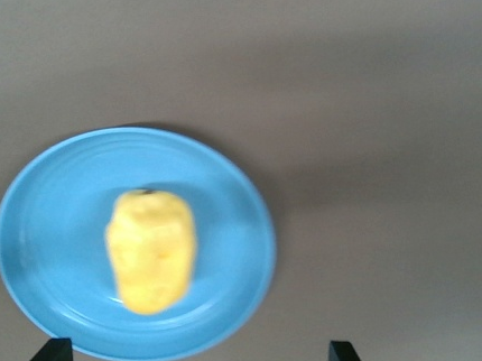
Question: To slide the potato toward the centre of the photo, which side of it should I push, right or left?
Answer: left

Question: If the blue plate at (40, 203) were nudged away from the picture's centre line, which way would it travel, right or left?
Answer: left

